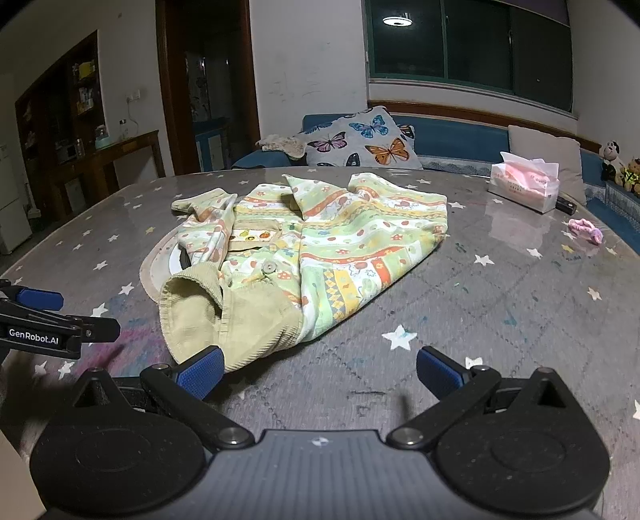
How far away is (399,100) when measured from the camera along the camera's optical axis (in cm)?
201.3

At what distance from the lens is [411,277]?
27.0cm

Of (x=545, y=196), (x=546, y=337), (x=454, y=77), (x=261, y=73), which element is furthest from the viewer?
(x=454, y=77)

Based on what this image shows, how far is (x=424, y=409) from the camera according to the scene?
0.521 ft

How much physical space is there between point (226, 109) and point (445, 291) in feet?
13.66

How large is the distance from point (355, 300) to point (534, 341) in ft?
0.50

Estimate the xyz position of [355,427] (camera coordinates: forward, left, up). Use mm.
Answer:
(153, -20, -85)

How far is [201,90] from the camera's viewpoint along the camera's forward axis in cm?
318.7

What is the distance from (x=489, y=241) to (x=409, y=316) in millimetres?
184

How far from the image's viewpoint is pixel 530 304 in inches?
8.82

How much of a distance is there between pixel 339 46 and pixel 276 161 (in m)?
1.04

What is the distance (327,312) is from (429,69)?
2.74 meters

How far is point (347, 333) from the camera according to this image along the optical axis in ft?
0.71

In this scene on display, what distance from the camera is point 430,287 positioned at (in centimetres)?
25.5

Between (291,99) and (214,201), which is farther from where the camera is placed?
(291,99)

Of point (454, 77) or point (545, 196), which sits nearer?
point (545, 196)

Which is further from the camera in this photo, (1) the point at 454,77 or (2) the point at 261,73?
(1) the point at 454,77

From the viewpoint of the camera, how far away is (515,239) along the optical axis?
0.33 m

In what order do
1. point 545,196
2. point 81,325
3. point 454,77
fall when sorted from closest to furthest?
point 81,325 → point 545,196 → point 454,77

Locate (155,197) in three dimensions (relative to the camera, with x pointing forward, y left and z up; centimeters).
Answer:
(56.5, 36.3, 17.5)

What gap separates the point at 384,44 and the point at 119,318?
2.77 m

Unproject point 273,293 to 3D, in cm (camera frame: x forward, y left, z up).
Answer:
(23.3, 3.8, -1.3)

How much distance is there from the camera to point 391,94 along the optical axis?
200.1 centimetres
